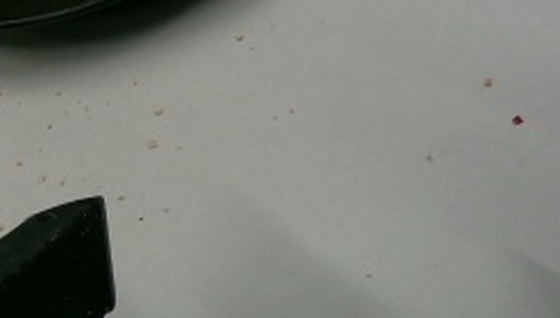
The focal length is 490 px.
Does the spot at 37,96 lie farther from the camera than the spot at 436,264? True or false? true
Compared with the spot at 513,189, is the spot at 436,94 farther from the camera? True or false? true
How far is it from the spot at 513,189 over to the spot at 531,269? 21mm
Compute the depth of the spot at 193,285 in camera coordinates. 126mm
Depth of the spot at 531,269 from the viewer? 109mm
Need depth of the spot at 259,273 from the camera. 124mm
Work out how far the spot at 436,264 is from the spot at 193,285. 60mm
